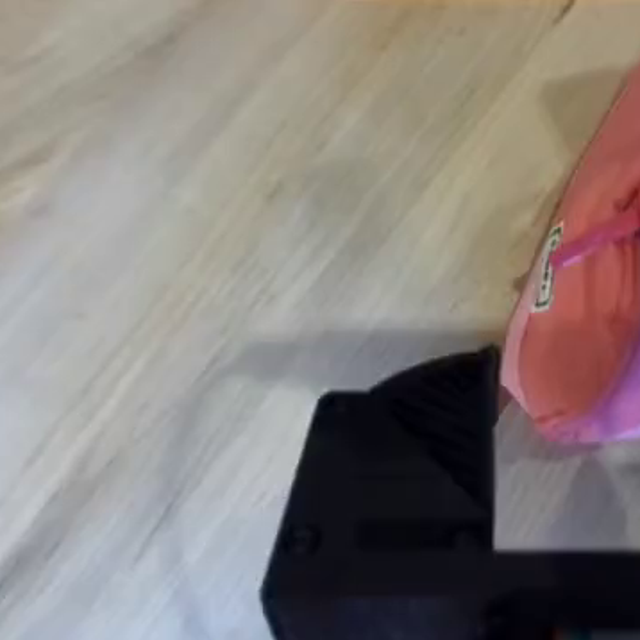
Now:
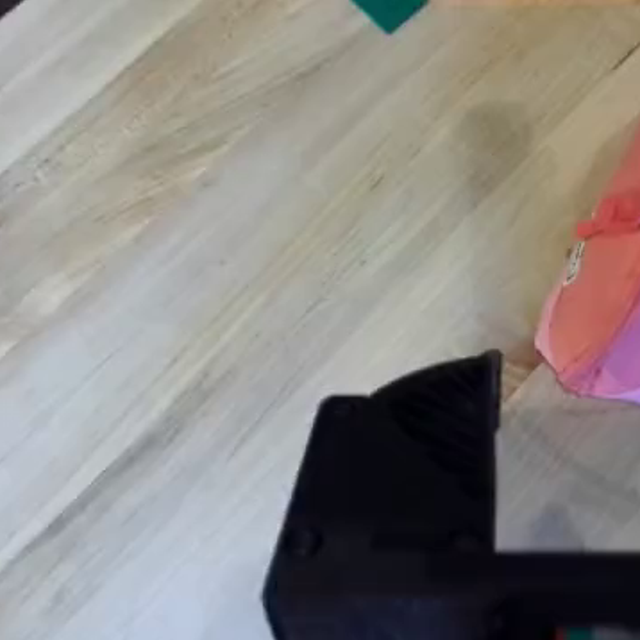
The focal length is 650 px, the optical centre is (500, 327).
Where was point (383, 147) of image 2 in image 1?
[277, 142]
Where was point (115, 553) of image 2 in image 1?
out of view
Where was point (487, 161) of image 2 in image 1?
[413, 151]
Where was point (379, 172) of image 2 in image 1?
[276, 176]
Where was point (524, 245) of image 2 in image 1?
[472, 256]
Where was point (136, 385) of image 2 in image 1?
out of view
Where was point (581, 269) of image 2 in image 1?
[554, 291]
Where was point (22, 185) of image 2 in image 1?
out of view
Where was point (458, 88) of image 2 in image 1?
[365, 55]
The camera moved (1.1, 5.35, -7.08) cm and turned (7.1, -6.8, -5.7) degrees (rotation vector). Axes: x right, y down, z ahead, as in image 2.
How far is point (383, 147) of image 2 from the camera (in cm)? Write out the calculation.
Same point in image 1: (277, 142)
Lens distortion: small
Corrected for the turn = (277, 142) rotated by (-7.1, 6.8, 5.7) degrees = (379, 215)
Disparity in y = 215 - 147 = 68 px
Pixels from centre = 215 - 327 = -112 px
Depth = (focal length · move down - pixels from centre · move ahead) / disparity = (650 · 5.35 - (-112) · (-7.08)) / 68 = (3477.5 - 792.96) / 68 = 2684.54 / 68 = 39.5 cm
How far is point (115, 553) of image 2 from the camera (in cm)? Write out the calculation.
Same point in image 1: out of view, so can't triangulate
Estimated depth ≈ 34.6 cm
